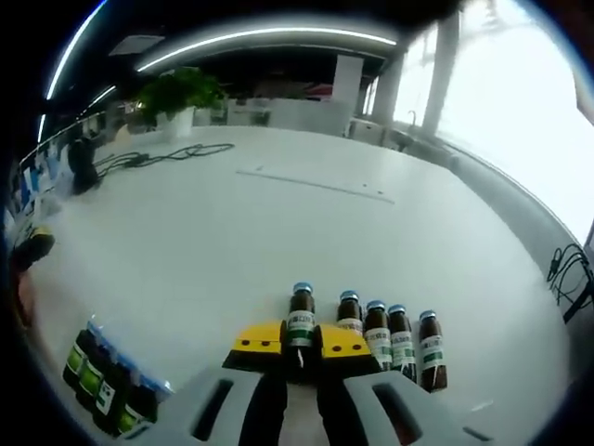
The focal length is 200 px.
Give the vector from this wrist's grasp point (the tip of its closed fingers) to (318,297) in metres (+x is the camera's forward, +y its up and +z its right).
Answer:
(0.025, 0.000, -0.001)

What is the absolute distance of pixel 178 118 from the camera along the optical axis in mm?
543

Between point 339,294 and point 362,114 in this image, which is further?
point 362,114

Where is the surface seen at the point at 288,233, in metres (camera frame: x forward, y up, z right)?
(0.216, -0.005, -0.020)

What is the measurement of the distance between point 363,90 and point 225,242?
5410 millimetres

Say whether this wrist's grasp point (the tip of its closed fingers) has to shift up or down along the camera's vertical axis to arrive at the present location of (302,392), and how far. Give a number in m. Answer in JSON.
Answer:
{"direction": "down", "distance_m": 0.044}

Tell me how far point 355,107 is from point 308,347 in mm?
5315

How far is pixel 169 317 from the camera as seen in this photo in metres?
0.113

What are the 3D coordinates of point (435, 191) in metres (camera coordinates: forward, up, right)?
(0.421, 0.096, 0.333)

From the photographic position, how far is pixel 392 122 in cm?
304.2

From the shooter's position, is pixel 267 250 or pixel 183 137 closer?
pixel 267 250

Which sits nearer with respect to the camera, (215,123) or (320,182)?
(320,182)

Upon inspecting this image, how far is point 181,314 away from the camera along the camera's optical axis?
0.118m

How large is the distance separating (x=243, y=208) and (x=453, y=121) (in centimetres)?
194.1

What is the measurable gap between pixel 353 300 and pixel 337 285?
30mm

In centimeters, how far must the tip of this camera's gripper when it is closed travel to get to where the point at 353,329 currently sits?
2.6

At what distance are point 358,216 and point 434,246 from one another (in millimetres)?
118

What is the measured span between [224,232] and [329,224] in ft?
0.411

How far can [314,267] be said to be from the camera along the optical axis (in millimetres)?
179

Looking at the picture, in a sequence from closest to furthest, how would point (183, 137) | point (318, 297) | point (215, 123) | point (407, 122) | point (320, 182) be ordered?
1. point (318, 297)
2. point (320, 182)
3. point (183, 137)
4. point (407, 122)
5. point (215, 123)

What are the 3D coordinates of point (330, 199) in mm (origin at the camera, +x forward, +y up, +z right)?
(296, 45, 37)

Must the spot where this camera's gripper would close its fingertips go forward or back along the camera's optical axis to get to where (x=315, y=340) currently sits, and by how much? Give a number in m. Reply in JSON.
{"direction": "back", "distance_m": 0.033}

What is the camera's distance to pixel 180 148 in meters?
0.481

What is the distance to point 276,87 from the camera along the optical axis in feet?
13.068

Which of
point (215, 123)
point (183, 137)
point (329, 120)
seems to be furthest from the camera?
point (215, 123)

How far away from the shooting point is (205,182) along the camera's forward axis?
0.303 m

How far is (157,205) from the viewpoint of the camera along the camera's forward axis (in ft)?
0.759
